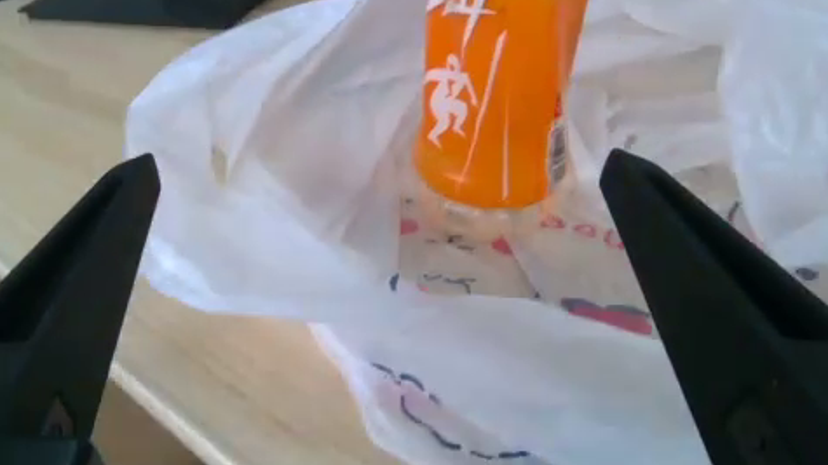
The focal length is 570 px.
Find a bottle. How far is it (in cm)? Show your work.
Position in the image: (511, 46)
Opposite edges: (426, 39), (576, 46)
Span in the image = √((576 − 426)² + (46 − 39)²) = 150 px
Physical span ≈ 5.8 cm
Distance = focal length × physical span ÷ span in the image = 570 × 5.8 ÷ 150 = 22.0 cm
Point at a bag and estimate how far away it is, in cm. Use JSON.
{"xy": [293, 157], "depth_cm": 25.5}
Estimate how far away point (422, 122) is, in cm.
25.2
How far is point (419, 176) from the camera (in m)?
0.267
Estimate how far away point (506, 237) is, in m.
0.256
